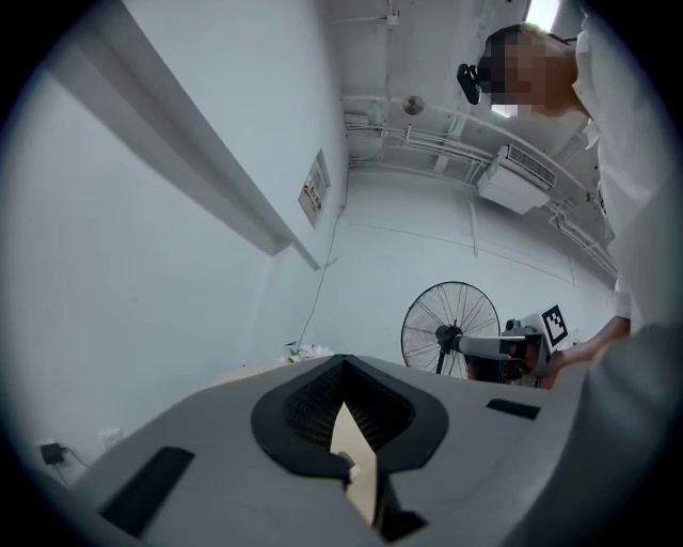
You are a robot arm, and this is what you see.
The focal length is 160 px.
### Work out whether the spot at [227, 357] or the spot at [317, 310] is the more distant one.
The spot at [317, 310]

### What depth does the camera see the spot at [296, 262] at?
1.25 m

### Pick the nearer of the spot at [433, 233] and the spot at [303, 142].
The spot at [303, 142]

